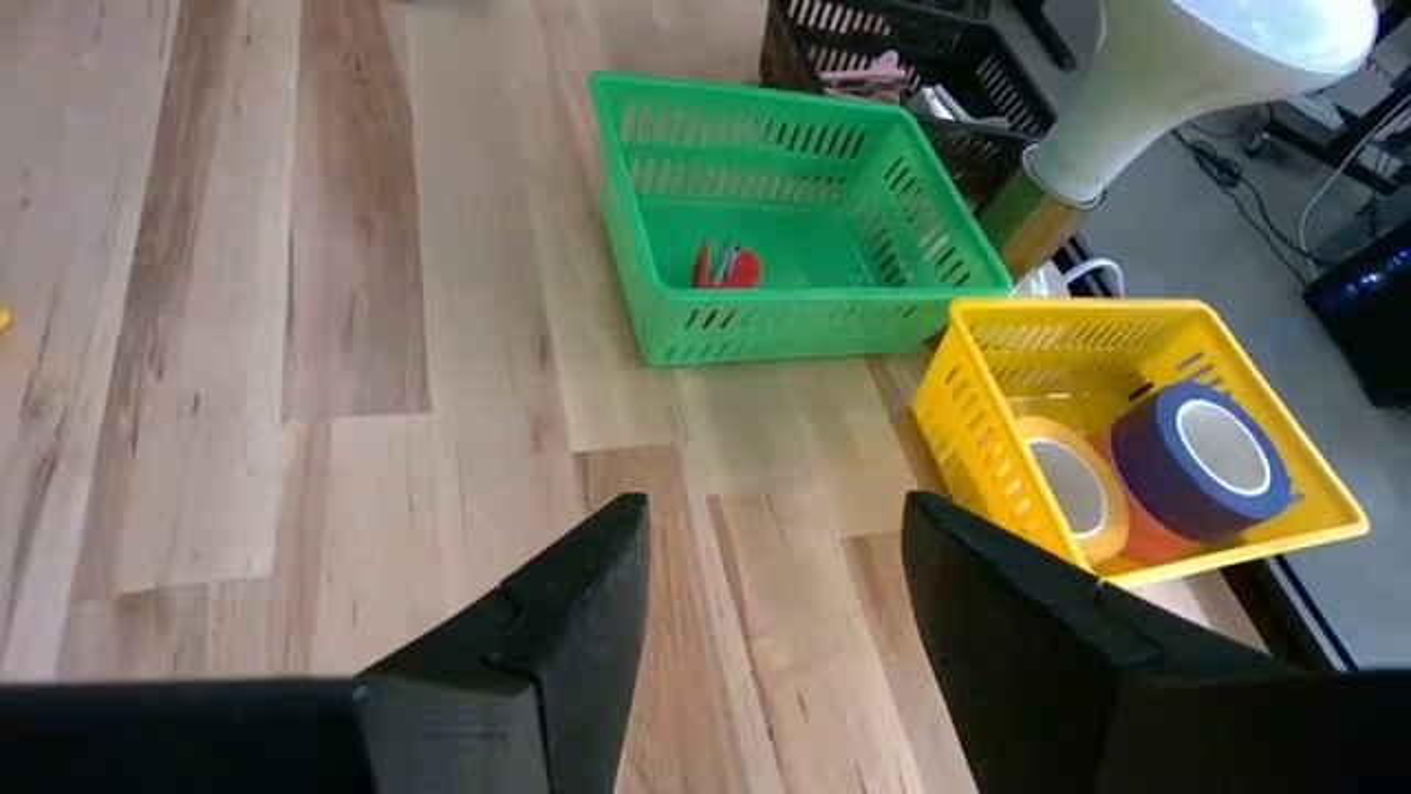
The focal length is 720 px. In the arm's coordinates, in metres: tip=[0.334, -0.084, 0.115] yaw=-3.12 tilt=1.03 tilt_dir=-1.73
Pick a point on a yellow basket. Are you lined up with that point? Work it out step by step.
Yellow basket: pixel (1054, 336)
Going straight down, the gripper lands at: (633, 717)
Gap right in the picture ≈ 0.158 m
Gap up in the picture ≈ 0.150 m
Picture right, in the arm's axes = (cos(yaw), sin(yaw)) = (cos(-3.12), sin(-3.12)) = (-1.000, -0.022)
Picture up, in the arm's axes = (-sin(yaw), cos(yaw)) = (0.022, -1.000)
Move = gap right × picture right + gap up × picture up = 0.158 × (-1.000, -0.022) + 0.150 × (0.022, -1.000) = (-0.155, -0.153) m
New position = tip + move = (0.334, -0.084) + (-0.155, -0.153) = (0.179, -0.237) m
Distance to move = √((-0.155)² + (-0.153)²) = 0.218 m
Lined up (within 0.02 m)? 0.218 ≥ 0.02, so no
